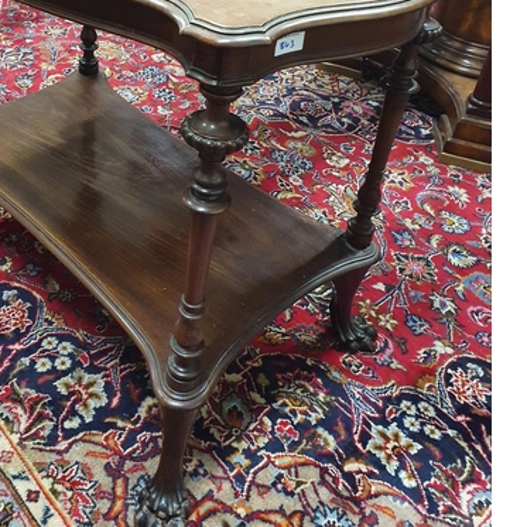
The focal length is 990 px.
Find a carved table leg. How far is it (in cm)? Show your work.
Position in the image: (370, 192)
Endpoints: (339, 345), (430, 20)
Span in pixels = sqrt((430 - 339)^2 + (345 - 20)^2) = 337 px
True span ≈ 52.0 cm
Distance from the camera = focal length * true span / span in pixels = 990 * 52.0 / 337 = 152.8 cm
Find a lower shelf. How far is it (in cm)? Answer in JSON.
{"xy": [137, 218], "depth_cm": 161.9}
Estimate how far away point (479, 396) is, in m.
1.578
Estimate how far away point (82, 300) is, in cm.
169.5
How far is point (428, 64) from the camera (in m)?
2.384
